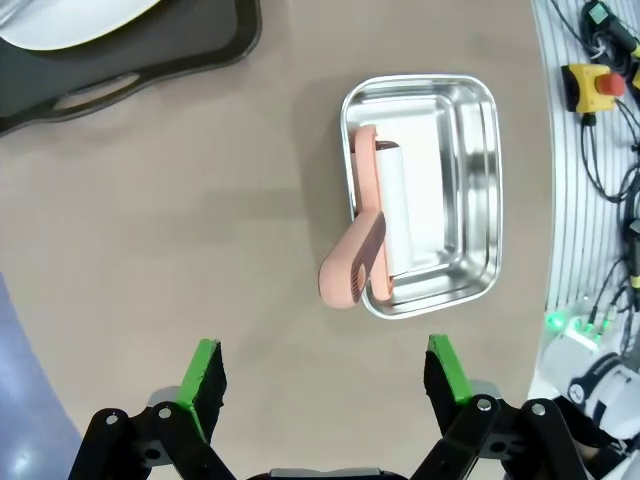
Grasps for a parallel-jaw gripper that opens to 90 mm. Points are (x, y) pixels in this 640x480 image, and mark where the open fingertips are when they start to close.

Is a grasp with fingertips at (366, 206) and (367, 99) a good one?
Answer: No

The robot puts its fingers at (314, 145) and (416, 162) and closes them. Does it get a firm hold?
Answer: Yes

